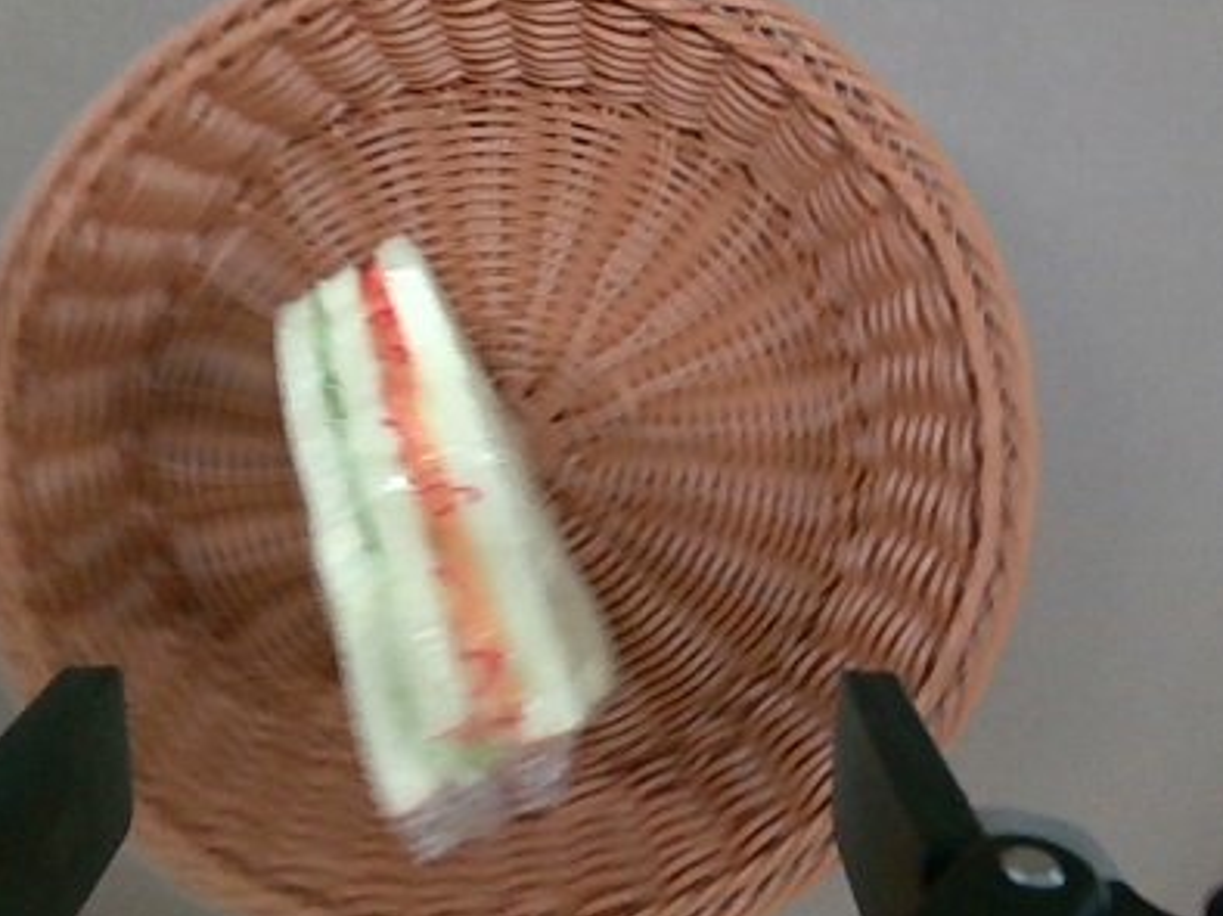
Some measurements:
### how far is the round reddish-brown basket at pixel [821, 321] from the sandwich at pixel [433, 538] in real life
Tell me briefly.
~14.3 centimetres

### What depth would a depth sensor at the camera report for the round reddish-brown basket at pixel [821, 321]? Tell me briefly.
I'd estimate 36.6 centimetres.

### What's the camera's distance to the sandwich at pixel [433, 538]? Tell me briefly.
Roughly 28.7 centimetres from the viewpoint.

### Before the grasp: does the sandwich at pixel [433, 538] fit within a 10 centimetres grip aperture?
Yes.

